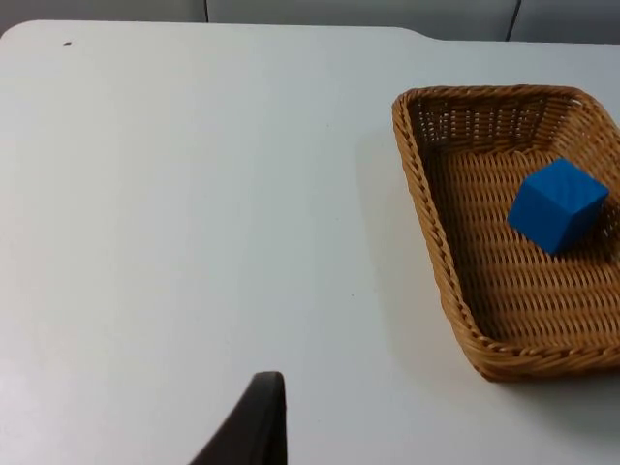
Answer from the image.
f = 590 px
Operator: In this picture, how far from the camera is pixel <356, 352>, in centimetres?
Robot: Around 45.3 centimetres
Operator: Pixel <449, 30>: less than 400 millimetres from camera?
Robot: No
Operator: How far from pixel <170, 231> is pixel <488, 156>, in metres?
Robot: Around 0.317 metres
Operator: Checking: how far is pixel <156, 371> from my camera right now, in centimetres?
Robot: Around 43.7 centimetres
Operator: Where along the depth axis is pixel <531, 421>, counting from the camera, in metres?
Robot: Around 0.421 metres
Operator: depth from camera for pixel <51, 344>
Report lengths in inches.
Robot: Around 17.7 inches
